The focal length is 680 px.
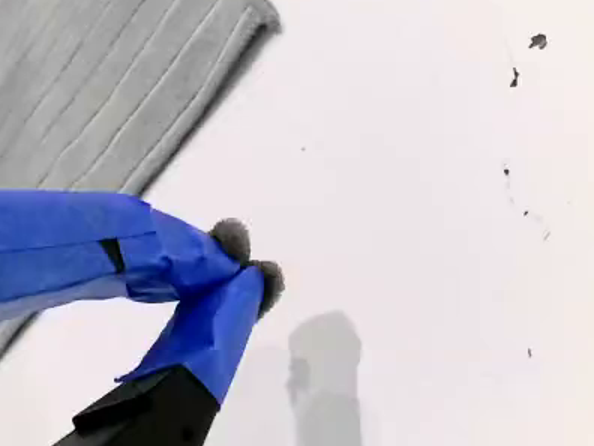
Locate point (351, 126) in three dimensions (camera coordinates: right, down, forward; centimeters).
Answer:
(1.5, -2.6, 18.3)

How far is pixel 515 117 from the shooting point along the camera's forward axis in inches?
5.77

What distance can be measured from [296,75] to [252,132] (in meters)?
0.023

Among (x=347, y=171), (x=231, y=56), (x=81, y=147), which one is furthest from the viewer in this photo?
(x=81, y=147)

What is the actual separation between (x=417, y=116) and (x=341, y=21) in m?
0.051

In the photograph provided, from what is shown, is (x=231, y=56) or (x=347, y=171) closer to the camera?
(x=347, y=171)

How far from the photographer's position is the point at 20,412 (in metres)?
0.261

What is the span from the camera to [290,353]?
171 mm

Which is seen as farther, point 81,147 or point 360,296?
point 81,147

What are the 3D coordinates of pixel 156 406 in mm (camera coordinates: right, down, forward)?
(-20, 26, 97)

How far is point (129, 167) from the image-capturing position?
26.2 cm

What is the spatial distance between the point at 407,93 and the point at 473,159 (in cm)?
3.0

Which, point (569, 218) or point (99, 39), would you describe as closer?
point (569, 218)

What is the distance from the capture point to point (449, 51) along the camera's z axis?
0.166 metres

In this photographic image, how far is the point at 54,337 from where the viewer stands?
0.857ft

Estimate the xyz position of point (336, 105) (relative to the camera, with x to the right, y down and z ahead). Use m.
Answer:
(0.011, -0.033, 0.190)

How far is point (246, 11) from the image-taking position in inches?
9.44

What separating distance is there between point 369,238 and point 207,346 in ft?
0.211

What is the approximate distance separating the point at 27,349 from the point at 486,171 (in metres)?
0.205

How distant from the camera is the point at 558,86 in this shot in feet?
0.464

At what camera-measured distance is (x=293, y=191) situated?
0.191m

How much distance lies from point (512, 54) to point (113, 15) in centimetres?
23.4

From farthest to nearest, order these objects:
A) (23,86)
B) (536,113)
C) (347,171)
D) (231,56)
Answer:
(23,86) → (231,56) → (347,171) → (536,113)
